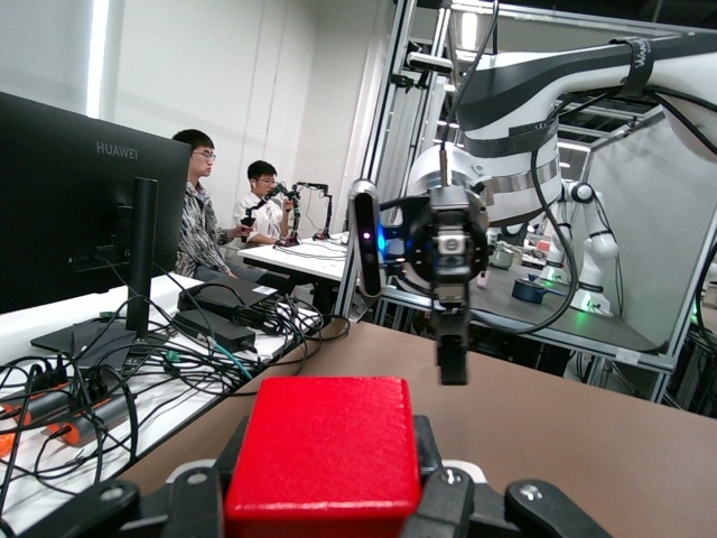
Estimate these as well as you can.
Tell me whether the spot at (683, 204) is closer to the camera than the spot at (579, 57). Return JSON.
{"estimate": false}
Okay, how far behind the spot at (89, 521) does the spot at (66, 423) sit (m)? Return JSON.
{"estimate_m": 0.463}
